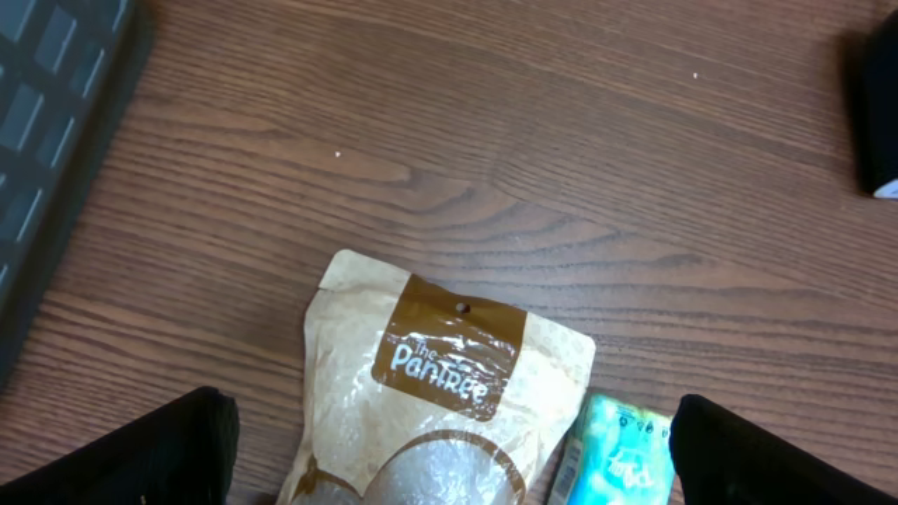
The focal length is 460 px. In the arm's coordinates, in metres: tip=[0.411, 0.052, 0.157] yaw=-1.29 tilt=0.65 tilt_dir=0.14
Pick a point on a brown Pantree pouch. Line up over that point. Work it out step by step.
Brown Pantree pouch: at (446, 376)
Where the gripper would land: (420, 370)
Error right in the image: about 0.014 m
Error up in the image: about -0.003 m
Image right, in the arm's axes = (cos(yaw), sin(yaw)) = (cos(-1.29), sin(-1.29)) = (0.277, -0.961)
Image up, in the arm's axes = (-sin(yaw), cos(yaw)) = (0.961, 0.277)
Move = error right * image right + error up * image up = 0.014 * (0.277, -0.961) + (-0.003) * (0.961, 0.277) = (0.001, -0.014) m
Target = tip + move = (0.411, 0.052) + (0.001, -0.014) = (0.412, 0.038) m
Length of the move = sqrt(0.001^2 + (-0.014)^2) = 0.014 m
Already lined up (within 0.02 m)? 0.014 < 0.02, so yes
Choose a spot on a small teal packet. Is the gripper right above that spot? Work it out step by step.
Small teal packet: at (615, 470)
Where the gripper would land: (420, 370)
Error right in the image: about 0.100 m
Error up in the image: about -0.051 m
Image right, in the arm's axes = (cos(yaw), sin(yaw)) = (cos(-1.29), sin(-1.29)) = (0.277, -0.961)
Image up, in the arm's axes = (-sin(yaw), cos(yaw)) = (0.961, 0.277)
Move = error right * image right + error up * image up = 0.100 * (0.277, -0.961) + (-0.051) * (0.961, 0.277) = (-0.021, -0.110) m
Target = tip + move = (0.411, 0.052) + (-0.021, -0.110) = (0.390, -0.058) m
Length of the move = sqrt((-0.021)^2 + (-0.110)^2) = 0.112 m
Lined up (within 0.02 m)? 0.112 >= 0.02, so no
